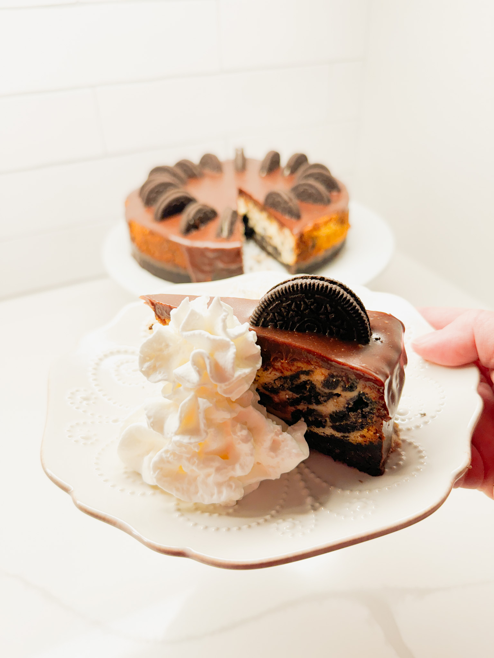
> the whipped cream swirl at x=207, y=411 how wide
Approximately 6 cm.
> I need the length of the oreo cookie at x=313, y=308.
Approximately 4 cm.
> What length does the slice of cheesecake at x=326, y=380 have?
Approximately 11 cm.
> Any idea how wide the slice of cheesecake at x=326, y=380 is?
Approximately 6 cm.
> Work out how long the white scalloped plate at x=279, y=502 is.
Approximately 15 cm.
